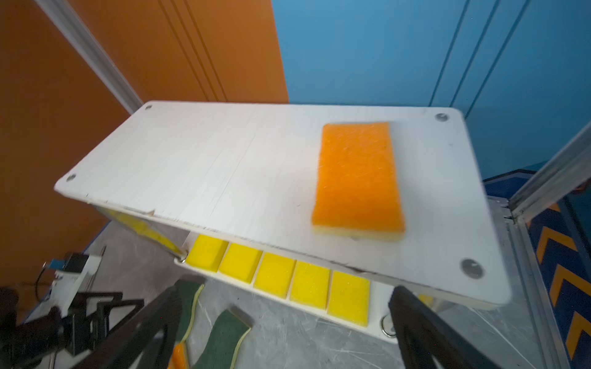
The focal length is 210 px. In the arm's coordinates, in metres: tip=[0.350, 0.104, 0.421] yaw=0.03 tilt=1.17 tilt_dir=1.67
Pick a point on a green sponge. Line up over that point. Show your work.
Green sponge: pixel (231, 329)
Going straight down, the gripper lands at: (322, 347)
Gap right in the image ≈ -0.184 m
Gap up in the image ≈ 0.031 m
Image right, in the arm's axes = (cos(yaw), sin(yaw)) = (cos(0.03), sin(0.03)) = (1.000, 0.030)
Image up, in the arm's axes = (-sin(yaw), cos(yaw)) = (-0.030, 1.000)
Move = gap right × image right + gap up × image up = -0.184 × (1.000, 0.030) + 0.031 × (-0.030, 1.000) = (-0.185, 0.025) m
New position = tip + move = (0.350, 0.104) + (-0.185, 0.025) = (0.165, 0.129) m
Distance to move = √((-0.185)² + 0.025²) = 0.187 m
Already lined up (within 0.02 m)? 0.187 ≥ 0.02, so no
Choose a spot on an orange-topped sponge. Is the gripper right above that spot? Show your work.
Orange-topped sponge: pixel (358, 209)
Going straight down, the gripper lands at: (322, 347)
Gap right in the image ≈ 0.050 m
Gap up in the image ≈ 0.065 m
Image right, in the arm's axes = (cos(yaw), sin(yaw)) = (cos(0.03), sin(0.03)) = (1.000, 0.030)
Image up, in the arm's axes = (-sin(yaw), cos(yaw)) = (-0.030, 1.000)
Move = gap right × image right + gap up × image up = 0.050 × (1.000, 0.030) + 0.065 × (-0.030, 1.000) = (0.048, 0.067) m
New position = tip + move = (0.350, 0.104) + (0.048, 0.067) = (0.398, 0.171) m
Distance to move = √(0.048² + 0.067²) = 0.082 m
Lined up (within 0.02 m)? 0.082 ≥ 0.02, so no
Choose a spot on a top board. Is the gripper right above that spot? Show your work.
Top board: pixel (210, 168)
Going straight down, the gripper lands at: (322, 347)
Gap right in the image ≈ -0.105 m
Gap up in the image ≈ 0.150 m
Image right, in the arm's axes = (cos(yaw), sin(yaw)) = (cos(0.03), sin(0.03)) = (1.000, 0.030)
Image up, in the arm's axes = (-sin(yaw), cos(yaw)) = (-0.030, 1.000)
Move = gap right × image right + gap up × image up = -0.105 × (1.000, 0.030) + 0.150 × (-0.030, 1.000) = (-0.110, 0.147) m
New position = tip + move = (0.350, 0.104) + (-0.110, 0.147) = (0.240, 0.251) m
Distance to move = √((-0.110)² + 0.147²) = 0.184 m
Lined up (within 0.02 m)? 0.184 ≥ 0.02, so no
